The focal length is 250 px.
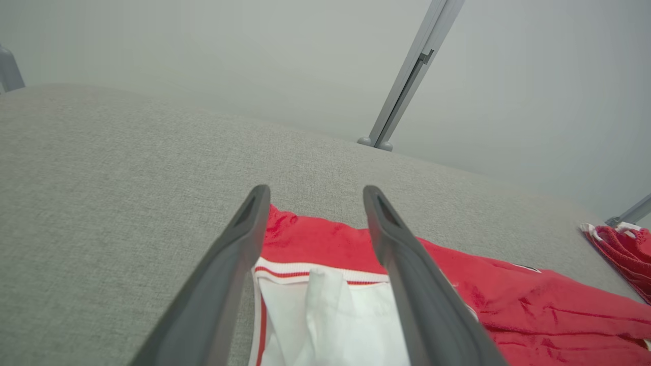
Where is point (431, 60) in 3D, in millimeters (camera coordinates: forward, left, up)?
(615, -257, 276)

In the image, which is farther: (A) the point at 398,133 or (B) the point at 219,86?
(A) the point at 398,133

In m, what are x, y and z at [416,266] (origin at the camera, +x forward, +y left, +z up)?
(0.067, -0.024, -0.026)

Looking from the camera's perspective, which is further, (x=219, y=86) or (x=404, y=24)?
(x=219, y=86)

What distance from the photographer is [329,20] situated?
1.820 feet

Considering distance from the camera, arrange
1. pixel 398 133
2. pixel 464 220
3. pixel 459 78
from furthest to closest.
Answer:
pixel 398 133 → pixel 459 78 → pixel 464 220

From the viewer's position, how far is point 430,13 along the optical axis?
55.2 cm

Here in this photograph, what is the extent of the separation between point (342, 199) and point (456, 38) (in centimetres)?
54.4

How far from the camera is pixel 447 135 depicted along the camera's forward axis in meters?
0.745

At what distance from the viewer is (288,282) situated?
17.5 centimetres

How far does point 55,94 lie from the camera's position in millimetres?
314

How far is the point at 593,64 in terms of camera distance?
0.612m

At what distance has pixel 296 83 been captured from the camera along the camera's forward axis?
640 millimetres

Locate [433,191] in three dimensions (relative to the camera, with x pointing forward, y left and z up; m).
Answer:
(0.357, -0.152, -0.028)

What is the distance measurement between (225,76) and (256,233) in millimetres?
647

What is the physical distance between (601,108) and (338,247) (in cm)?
94.3

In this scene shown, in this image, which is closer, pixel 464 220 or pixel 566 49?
pixel 464 220

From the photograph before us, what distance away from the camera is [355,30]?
0.569m

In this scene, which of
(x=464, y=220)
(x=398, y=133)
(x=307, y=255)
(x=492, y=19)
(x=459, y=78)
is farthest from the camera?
(x=398, y=133)

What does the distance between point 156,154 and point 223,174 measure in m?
0.074

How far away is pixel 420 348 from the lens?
0.056 meters

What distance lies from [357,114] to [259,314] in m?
0.604

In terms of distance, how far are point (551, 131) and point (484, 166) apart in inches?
7.99
